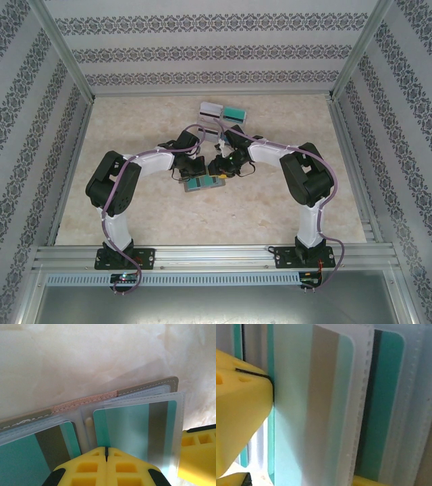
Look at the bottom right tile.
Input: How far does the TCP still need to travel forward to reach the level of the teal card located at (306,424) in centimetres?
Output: 0.7 centimetres
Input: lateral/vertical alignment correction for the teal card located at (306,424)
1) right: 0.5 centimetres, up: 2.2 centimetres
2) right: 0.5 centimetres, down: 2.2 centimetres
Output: 1)
